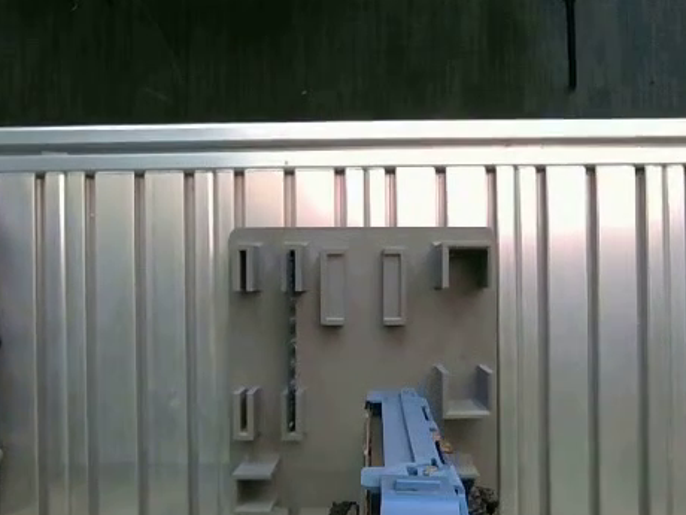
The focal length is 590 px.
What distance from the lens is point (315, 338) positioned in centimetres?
45.5

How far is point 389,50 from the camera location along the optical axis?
1.296 m

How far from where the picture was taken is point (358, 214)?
1.527 feet

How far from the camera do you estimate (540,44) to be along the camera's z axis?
1.284 meters

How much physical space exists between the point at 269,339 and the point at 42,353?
18.1 cm

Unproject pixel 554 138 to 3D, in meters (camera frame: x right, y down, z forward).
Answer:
(0.167, -0.094, 0.464)

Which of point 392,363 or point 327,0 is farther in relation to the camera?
point 327,0

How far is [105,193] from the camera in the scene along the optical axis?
0.474 m

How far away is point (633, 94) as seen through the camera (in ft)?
4.174

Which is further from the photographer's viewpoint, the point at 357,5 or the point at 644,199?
the point at 357,5

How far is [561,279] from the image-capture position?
1.505 ft

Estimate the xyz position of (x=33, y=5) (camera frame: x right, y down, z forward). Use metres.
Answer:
(-0.676, -0.551, 1.339)

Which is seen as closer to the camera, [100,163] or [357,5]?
[100,163]

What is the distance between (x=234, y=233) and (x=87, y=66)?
1063 mm

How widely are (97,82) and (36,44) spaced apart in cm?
16.1

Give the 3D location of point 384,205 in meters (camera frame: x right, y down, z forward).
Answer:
(0.033, -0.041, 0.466)

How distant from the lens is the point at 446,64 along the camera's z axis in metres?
1.289

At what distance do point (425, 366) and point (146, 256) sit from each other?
23.4cm

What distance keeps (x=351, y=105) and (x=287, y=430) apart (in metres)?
0.976

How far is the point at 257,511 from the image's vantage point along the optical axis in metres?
0.417

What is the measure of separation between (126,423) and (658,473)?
1.389 feet
